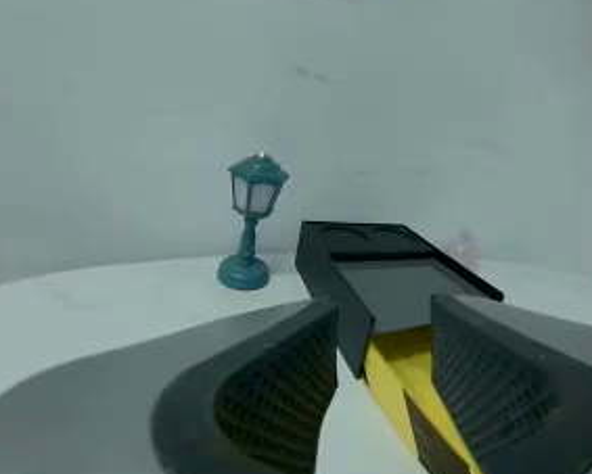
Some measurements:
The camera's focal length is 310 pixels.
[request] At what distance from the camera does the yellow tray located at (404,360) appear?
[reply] about 36.0 cm
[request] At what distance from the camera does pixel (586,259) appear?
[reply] about 97.3 cm
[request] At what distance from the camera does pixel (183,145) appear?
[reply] about 47.9 cm
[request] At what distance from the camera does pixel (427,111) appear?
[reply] about 54.4 cm
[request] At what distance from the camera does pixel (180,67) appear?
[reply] about 42.9 cm
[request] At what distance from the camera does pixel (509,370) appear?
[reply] about 7.4 cm
